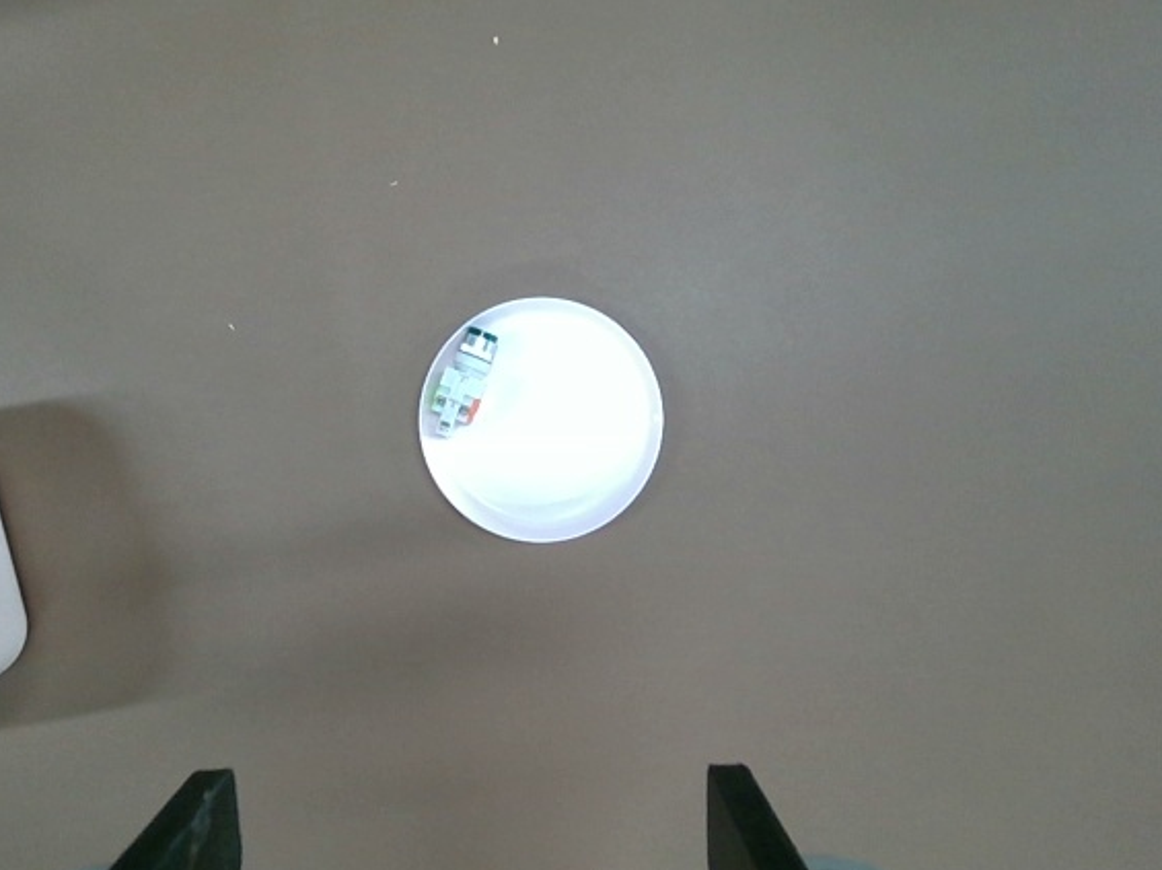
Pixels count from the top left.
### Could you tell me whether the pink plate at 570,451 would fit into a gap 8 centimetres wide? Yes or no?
no

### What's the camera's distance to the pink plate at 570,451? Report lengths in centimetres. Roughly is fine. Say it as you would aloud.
sixty-two centimetres

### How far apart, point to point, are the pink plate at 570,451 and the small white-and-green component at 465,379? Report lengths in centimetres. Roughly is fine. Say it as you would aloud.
ten centimetres

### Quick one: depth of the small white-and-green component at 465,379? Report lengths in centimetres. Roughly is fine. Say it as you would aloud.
fifty-eight centimetres

